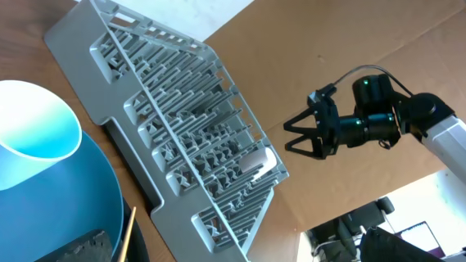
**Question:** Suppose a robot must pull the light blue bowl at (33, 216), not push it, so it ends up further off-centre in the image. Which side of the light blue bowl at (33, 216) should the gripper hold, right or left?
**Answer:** left

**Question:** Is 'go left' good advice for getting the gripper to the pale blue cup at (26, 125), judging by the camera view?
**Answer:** yes

